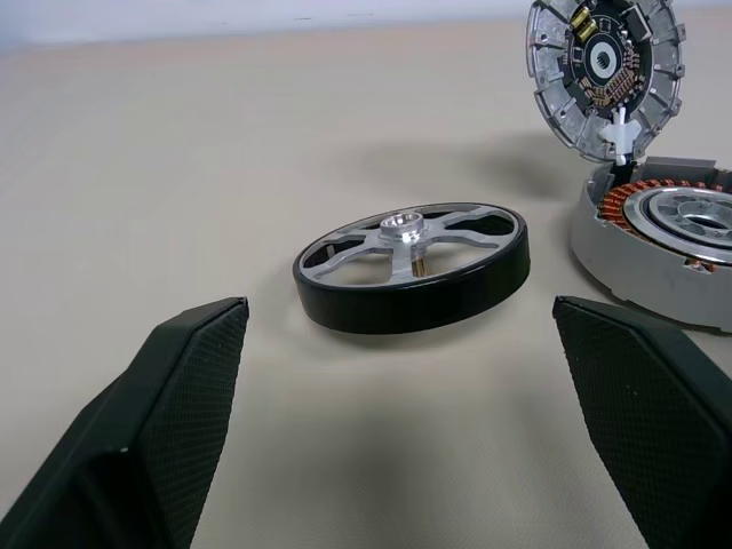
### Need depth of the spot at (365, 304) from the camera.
Its depth is about 133 millimeters.

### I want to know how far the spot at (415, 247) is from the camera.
It's roughly 155 millimeters from the lens.

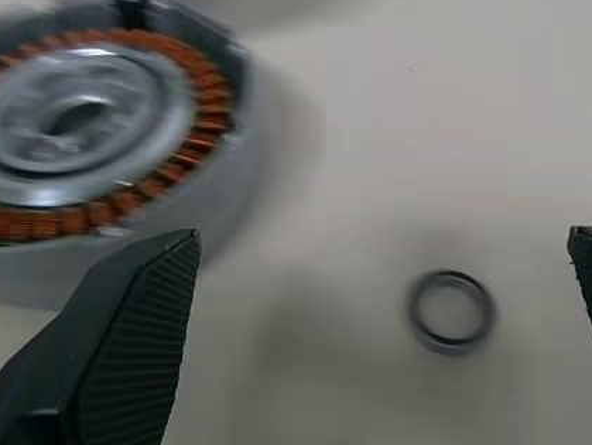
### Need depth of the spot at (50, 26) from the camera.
Its depth is about 165 millimeters.

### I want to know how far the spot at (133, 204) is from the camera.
It's roughly 123 millimeters from the lens.

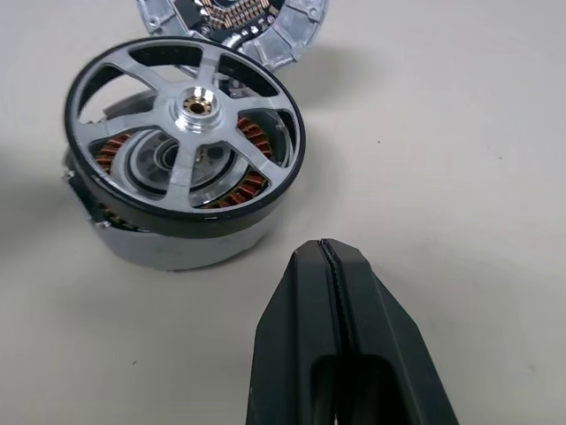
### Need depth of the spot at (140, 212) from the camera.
Its depth is about 107 millimeters.

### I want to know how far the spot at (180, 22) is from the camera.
It's roughly 165 millimeters from the lens.

